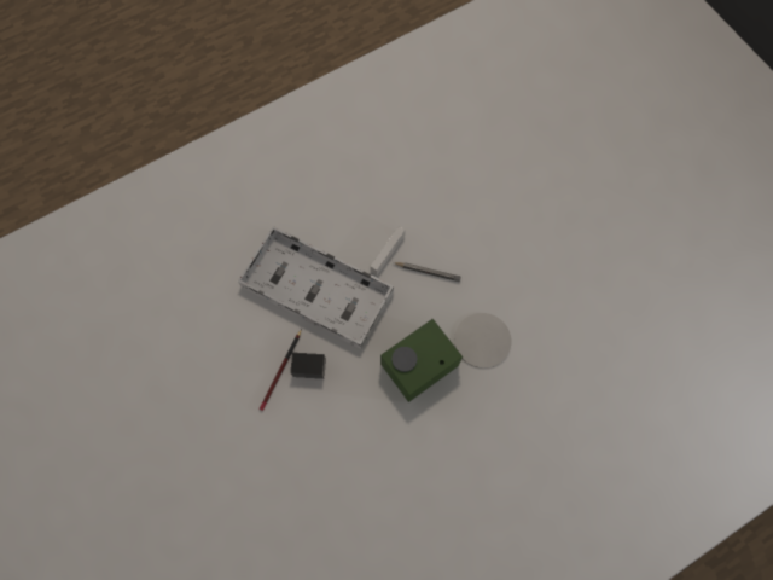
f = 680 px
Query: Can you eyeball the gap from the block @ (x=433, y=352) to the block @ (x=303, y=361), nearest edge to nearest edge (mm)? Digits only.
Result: 89
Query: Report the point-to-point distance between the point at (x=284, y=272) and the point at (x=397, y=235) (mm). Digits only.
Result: 203
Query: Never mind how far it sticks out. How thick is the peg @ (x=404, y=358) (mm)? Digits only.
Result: 38
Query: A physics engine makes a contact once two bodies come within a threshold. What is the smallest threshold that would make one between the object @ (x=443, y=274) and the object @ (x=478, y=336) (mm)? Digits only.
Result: 60
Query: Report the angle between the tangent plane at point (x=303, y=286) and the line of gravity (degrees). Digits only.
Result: 90
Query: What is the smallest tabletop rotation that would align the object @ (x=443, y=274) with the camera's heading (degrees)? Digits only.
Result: 74
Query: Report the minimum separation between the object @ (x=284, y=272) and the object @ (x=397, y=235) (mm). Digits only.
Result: 13
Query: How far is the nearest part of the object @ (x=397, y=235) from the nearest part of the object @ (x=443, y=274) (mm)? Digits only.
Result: 9
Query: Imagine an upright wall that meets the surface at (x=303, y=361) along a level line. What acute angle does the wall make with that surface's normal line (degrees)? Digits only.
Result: 0
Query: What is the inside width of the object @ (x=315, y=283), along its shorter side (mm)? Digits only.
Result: 105
